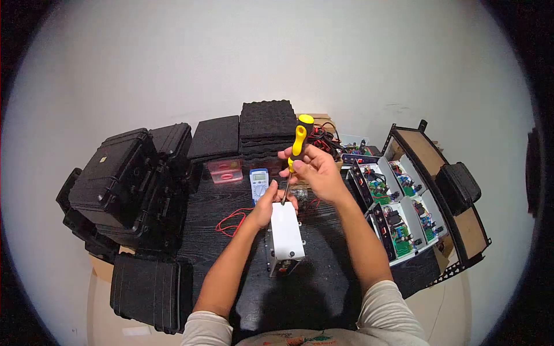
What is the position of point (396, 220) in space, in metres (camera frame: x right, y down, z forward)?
(0.435, 0.165, 0.475)

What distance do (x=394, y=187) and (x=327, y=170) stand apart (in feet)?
1.50

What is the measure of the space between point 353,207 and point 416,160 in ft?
2.21

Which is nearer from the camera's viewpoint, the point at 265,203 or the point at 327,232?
the point at 265,203

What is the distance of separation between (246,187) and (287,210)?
35.4 cm

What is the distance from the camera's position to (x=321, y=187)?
12.26 inches

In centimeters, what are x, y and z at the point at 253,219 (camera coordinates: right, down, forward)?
(-3.8, 10.6, 38.8)

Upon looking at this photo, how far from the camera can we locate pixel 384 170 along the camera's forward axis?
621 millimetres

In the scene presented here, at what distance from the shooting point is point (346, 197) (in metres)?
0.31

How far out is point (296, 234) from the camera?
36.3 cm

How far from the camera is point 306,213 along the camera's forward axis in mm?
620

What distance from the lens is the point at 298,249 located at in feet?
1.11

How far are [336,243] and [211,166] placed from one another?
0.55 m

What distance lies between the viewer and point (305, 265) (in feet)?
1.62

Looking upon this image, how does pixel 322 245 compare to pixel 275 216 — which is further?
pixel 322 245

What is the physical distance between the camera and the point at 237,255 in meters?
0.37

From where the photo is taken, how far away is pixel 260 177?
633 mm

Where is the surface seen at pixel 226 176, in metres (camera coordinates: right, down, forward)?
(-0.178, 0.016, 0.719)

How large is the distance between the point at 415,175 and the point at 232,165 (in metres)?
0.79

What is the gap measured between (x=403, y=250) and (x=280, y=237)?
0.43m
